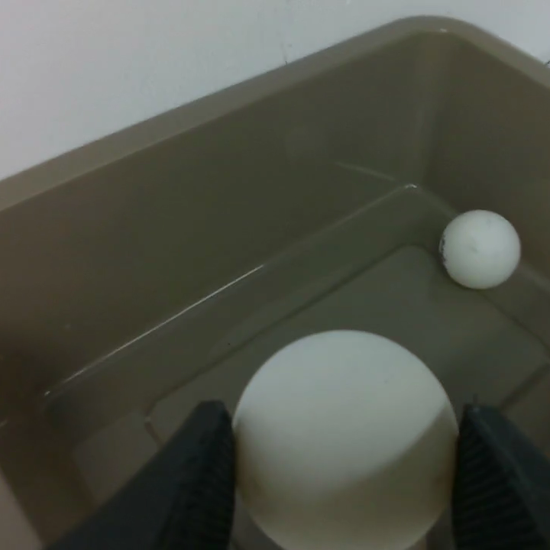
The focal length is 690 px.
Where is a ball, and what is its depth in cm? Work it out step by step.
Location: (478, 243)
Endpoints: (468, 211), (493, 287)
Span in the image = sqrt((493 - 468)^2 + (287 - 211)^2) = 80 px
True span: about 4.2 cm
Depth = focal length * true span / span in the image = 690 * 4.2 / 80 = 36.2 cm
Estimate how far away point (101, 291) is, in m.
0.306
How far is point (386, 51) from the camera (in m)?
0.341
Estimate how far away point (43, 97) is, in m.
0.270
